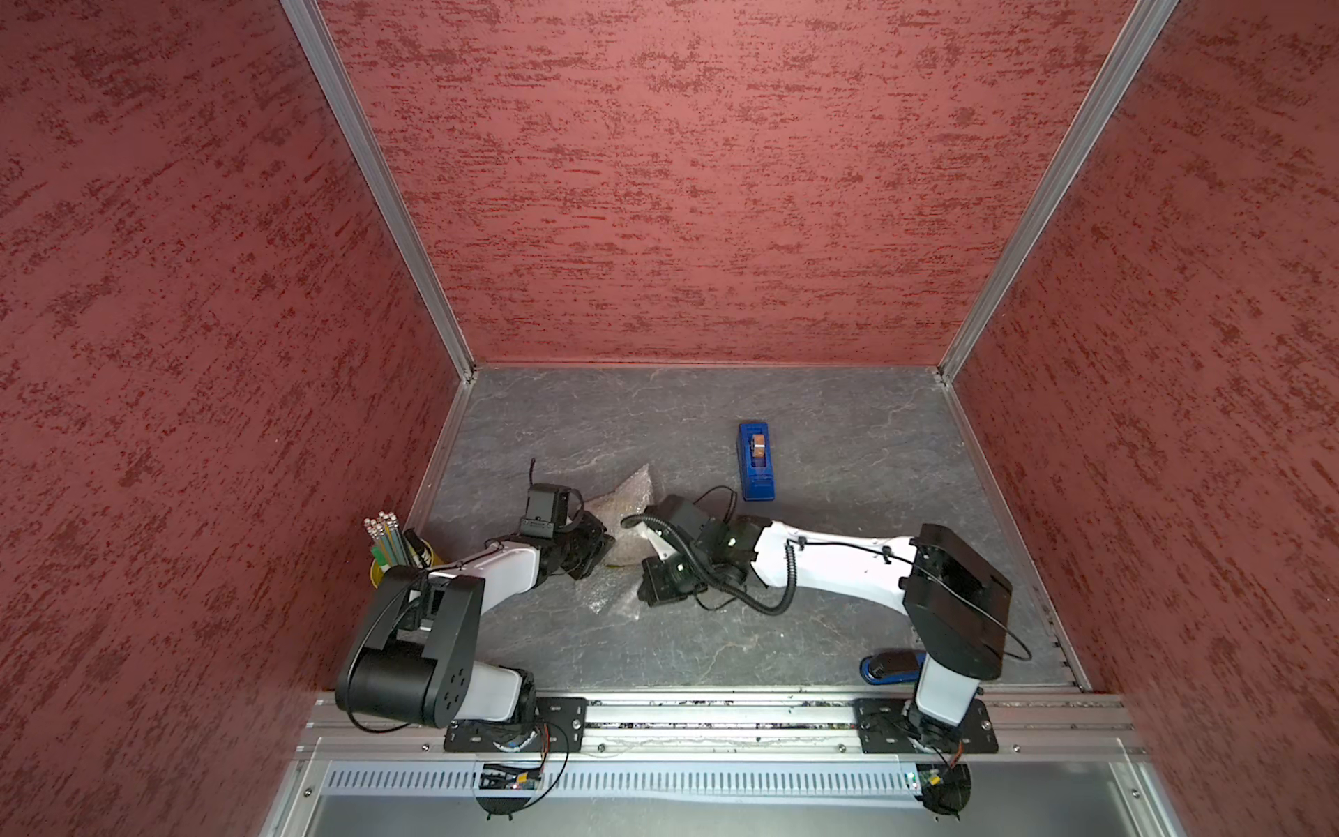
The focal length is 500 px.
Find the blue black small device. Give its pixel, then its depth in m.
(888, 665), 0.767 m
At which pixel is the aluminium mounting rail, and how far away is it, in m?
(618, 726), 0.767 m
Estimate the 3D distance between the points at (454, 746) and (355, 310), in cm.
70.6
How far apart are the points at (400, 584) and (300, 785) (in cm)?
51.1
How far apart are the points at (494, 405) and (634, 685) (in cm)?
68.5
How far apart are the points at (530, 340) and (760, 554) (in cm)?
84.9
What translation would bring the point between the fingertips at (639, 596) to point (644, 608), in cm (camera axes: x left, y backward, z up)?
-0.2, -6.5, -4.5
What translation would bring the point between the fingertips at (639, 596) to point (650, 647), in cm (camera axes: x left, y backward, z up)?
-1.5, -2.5, -9.4
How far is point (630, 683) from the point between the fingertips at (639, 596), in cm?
13.4
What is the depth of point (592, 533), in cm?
83.9
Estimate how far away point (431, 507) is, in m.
1.006
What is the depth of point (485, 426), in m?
1.118
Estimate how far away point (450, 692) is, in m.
0.445
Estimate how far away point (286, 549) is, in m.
0.714
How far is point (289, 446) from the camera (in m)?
0.713
